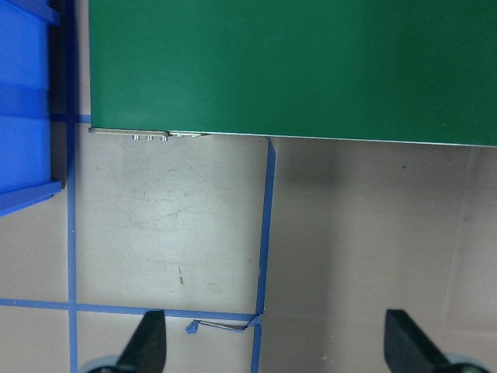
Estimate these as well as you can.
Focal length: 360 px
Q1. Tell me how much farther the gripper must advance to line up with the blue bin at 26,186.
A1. Projected onto the approach axis, the distance from the fingertips to the blue bin at 26,186 comes to 0.22 metres.

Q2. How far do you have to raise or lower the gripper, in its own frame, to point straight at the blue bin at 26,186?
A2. The gripper's vertical error to the blue bin at 26,186, expressed in its own frame, is 0.03 metres up.

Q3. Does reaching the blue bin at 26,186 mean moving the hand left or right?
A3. For alignment with the blue bin at 26,186, the direction of travel is left.

